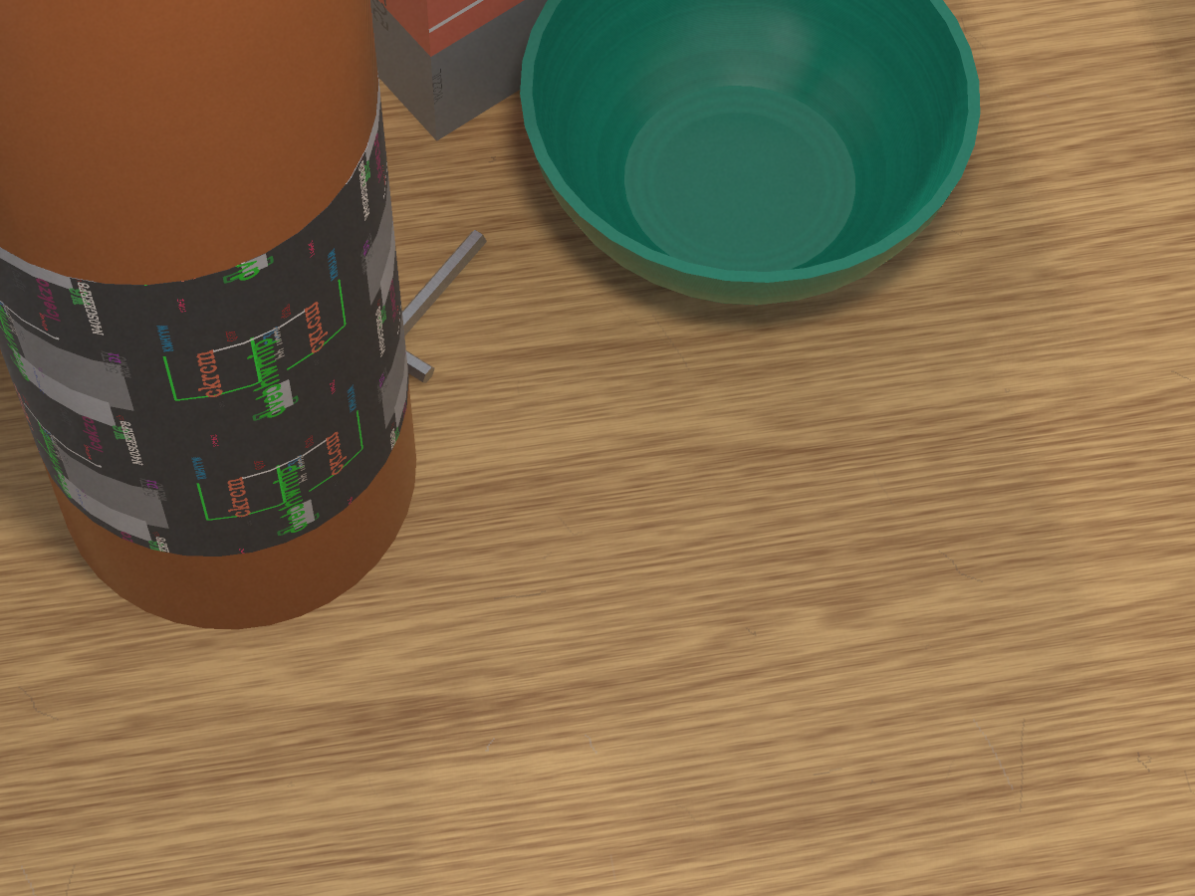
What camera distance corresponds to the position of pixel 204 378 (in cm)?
50.7

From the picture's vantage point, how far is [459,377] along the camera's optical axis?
645 mm

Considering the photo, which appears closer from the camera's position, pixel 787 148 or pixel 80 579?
pixel 80 579

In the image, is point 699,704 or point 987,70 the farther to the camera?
point 987,70

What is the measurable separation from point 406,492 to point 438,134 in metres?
0.110

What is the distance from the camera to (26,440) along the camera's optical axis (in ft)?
2.081

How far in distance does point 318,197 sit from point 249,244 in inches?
0.63

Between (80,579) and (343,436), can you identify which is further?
(80,579)

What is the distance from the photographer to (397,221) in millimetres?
667

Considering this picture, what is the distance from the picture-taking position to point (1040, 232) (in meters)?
0.668

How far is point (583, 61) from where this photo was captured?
66.2 cm

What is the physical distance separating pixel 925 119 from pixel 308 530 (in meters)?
0.198

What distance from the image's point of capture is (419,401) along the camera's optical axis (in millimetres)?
641

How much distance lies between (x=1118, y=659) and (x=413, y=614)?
16.9 centimetres

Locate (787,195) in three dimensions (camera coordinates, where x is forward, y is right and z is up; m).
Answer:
(0.668, 0.050, 0.066)

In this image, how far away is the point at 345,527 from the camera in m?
0.589

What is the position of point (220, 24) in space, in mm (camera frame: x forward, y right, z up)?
(417, -62, 69)
